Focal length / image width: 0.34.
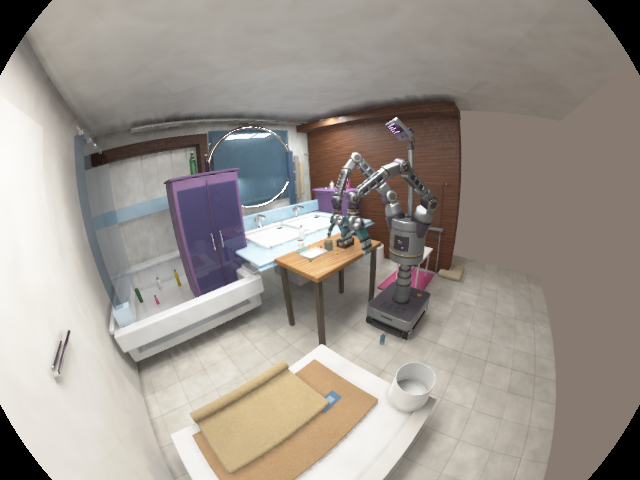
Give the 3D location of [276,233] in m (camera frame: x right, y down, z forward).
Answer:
(-0.579, -0.087, 2.846)

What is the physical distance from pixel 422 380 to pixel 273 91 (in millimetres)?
3298

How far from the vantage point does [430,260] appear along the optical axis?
3.224m

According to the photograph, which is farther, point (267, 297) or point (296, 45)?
point (267, 297)

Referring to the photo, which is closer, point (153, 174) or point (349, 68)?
point (349, 68)

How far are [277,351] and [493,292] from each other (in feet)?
9.978

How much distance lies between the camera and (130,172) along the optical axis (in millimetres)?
2245

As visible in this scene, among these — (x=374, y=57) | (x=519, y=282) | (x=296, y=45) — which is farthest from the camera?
(x=519, y=282)

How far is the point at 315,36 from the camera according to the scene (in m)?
1.092

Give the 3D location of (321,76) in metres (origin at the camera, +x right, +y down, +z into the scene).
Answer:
(0.016, -1.777, 1.891)

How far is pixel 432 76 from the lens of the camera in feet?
5.391

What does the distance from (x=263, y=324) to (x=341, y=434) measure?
5.447 ft

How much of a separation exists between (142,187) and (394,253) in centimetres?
354.6

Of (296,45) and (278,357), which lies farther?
(278,357)

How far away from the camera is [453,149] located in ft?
8.111

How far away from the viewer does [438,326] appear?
2.058m

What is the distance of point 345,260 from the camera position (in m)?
1.929

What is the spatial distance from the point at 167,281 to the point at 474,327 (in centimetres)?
426.2

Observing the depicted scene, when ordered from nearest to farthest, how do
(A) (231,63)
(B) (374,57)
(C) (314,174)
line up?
(A) (231,63) → (B) (374,57) → (C) (314,174)

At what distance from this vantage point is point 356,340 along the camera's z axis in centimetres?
204.9

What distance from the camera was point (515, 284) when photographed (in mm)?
2456

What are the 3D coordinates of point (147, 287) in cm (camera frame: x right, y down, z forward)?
(-264.6, 72.9, 253.4)

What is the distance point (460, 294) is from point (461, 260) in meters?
1.240
